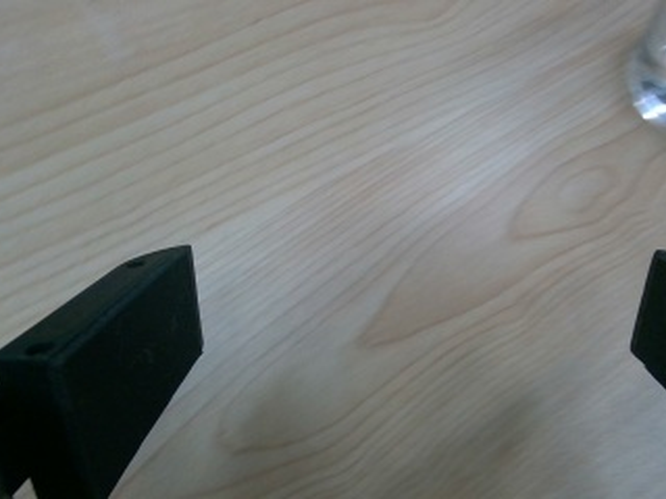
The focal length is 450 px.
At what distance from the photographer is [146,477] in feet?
0.37

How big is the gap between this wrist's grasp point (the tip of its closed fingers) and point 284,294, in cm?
4.0

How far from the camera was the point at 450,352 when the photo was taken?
0.399ft

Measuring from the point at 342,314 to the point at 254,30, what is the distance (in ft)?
0.41

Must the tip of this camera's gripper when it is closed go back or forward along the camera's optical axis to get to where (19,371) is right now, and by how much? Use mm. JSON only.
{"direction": "back", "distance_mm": 54}

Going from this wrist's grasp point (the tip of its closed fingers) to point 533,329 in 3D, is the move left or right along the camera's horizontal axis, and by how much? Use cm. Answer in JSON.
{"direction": "right", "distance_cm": 3.6}

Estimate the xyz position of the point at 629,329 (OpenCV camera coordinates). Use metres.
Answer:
(0.084, 0.023, 0.120)

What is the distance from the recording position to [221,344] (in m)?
0.13

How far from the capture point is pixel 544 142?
0.498ft

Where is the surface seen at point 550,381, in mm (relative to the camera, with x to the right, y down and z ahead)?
(58, 36, 116)

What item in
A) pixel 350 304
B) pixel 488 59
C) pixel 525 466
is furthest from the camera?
pixel 488 59

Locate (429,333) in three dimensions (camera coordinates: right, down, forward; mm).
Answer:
(27, 24, 124)

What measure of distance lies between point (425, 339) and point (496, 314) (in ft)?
0.07

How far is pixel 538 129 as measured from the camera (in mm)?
155

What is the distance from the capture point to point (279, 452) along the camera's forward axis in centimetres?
11.4

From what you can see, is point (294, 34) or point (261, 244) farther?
point (294, 34)

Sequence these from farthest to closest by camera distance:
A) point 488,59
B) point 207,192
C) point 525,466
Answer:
point 488,59, point 207,192, point 525,466

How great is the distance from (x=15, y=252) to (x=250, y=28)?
0.12 meters

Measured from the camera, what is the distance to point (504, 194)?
0.470ft

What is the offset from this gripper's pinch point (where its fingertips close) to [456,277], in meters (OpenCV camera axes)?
(0.017, 0.001, 0.019)

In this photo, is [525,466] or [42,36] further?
[42,36]

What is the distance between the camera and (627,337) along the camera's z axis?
11.9 centimetres

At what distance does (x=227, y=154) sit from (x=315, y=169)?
0.101 feet

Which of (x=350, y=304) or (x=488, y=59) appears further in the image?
(x=488, y=59)

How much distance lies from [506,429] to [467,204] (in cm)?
6.8

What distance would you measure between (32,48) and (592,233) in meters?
0.22

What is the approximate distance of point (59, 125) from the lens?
0.17m
